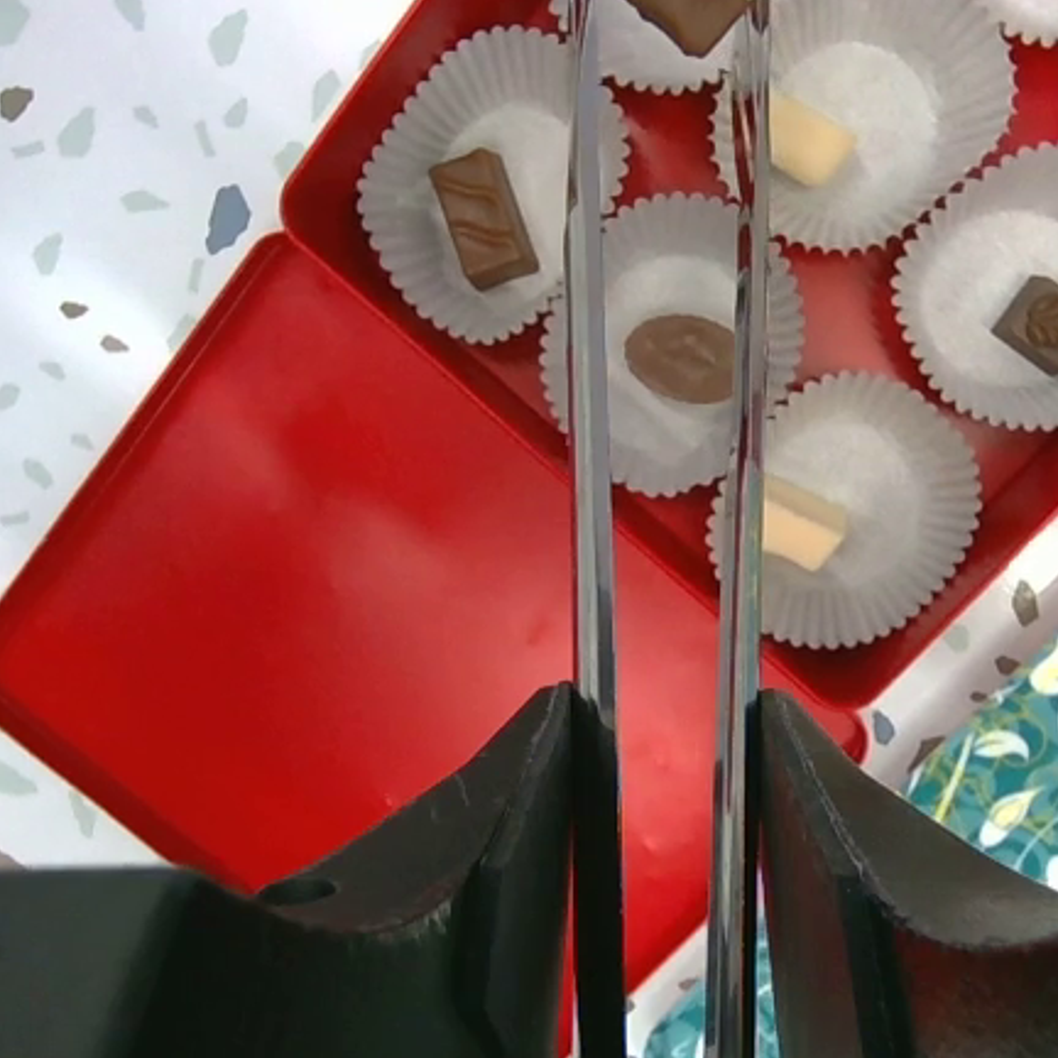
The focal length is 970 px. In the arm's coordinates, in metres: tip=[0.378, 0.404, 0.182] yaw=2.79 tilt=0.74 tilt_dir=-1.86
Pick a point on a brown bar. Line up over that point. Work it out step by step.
Brown bar: at (486, 224)
Going straight down, the gripper lands at: (698, 585)
Error right in the picture ≈ -0.061 m
Error up in the picture ≈ 0.105 m
Picture right, in the arm's axes = (cos(yaw), sin(yaw)) = (cos(2.79), sin(2.79)) = (-0.939, 0.344)
Picture up, in the arm's axes = (-sin(yaw), cos(yaw)) = (-0.344, -0.939)
Move = error right × picture right + error up × picture up = -0.061 × (-0.939, 0.344) + 0.105 × (-0.344, -0.939) = (0.021, -0.120) m
Goal = tip + move = (0.378, 0.404) + (0.021, -0.120) = (0.399, 0.284) m
Length of the move = √(0.021² + (-0.120)²) = 0.122 m
Lined up already (within 0.02 m)? 0.122 ≥ 0.02, so no
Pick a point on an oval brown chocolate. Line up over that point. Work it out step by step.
Oval brown chocolate: at (682, 353)
Going straight down, the gripper lands at: (698, 585)
Error right in the picture ≈ -0.005 m
Error up in the picture ≈ 0.068 m
Picture right, in the arm's axes = (cos(yaw), sin(yaw)) = (cos(2.79), sin(2.79)) = (-0.939, 0.344)
Picture up, in the arm's axes = (-sin(yaw), cos(yaw)) = (-0.344, -0.939)
Move = error right × picture right + error up × picture up = -0.005 × (-0.939, 0.344) + 0.068 × (-0.344, -0.939) = (-0.019, -0.066) m
Goal = tip + move = (0.378, 0.404) + (-0.019, -0.066) = (0.359, 0.338) m
Length of the move = √((-0.019)² + (-0.066)²) = 0.069 m
Lined up already (within 0.02 m)? 0.069 ≥ 0.02, so no
